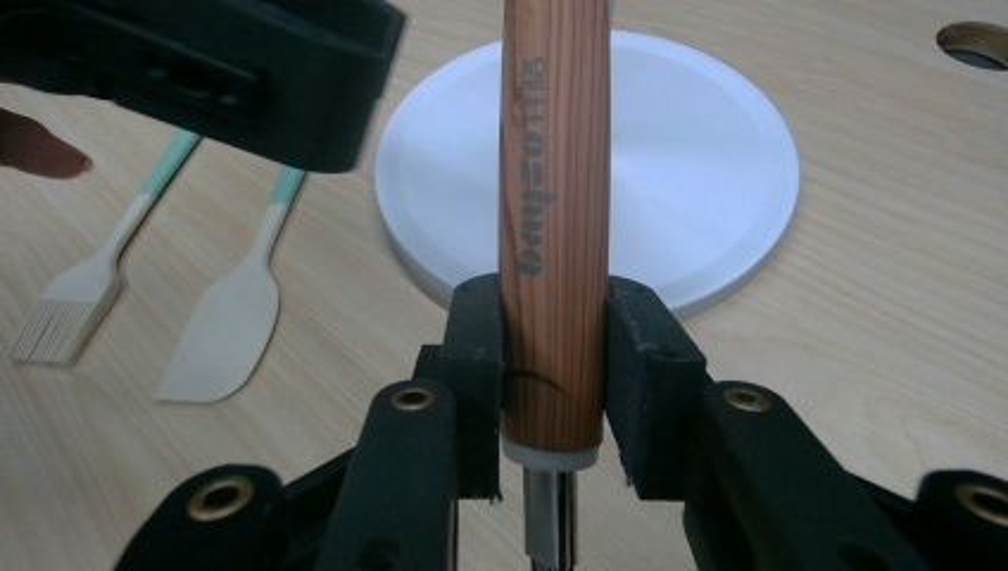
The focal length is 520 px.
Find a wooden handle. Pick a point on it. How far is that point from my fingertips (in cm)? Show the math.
Where the fingertips would meet: at (544, 315), depth ≈ 11.2 cm
Wooden handle: at (552, 201), depth ≈ 8.2 cm
Forward = object depth − fingertip depth = 8.2 − 11.2 = -3.0 cm
Right of the fingertips ≈ -0.1 cm
Down from the fingertips ≈ -2.0 cm
Total distance = √(forward² + right² + down²) = √((-3.0)² + (-0.1)² + (-2.0)²) = 3.6 cm
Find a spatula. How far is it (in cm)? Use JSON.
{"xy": [229, 322], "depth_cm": 23.1}
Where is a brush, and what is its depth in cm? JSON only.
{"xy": [77, 296], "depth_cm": 23.8}
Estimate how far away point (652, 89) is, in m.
0.284
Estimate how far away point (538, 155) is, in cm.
8.2
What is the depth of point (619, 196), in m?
0.243
